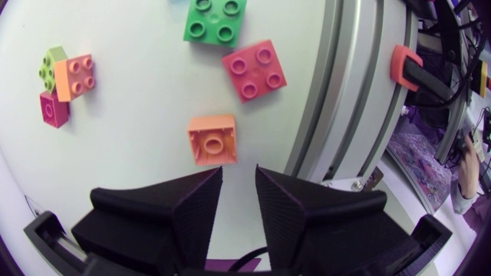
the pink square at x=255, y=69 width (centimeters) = 3.1
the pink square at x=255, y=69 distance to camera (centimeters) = 9.8
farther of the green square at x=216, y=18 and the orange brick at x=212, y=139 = orange brick
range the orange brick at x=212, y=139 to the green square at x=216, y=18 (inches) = 3.1
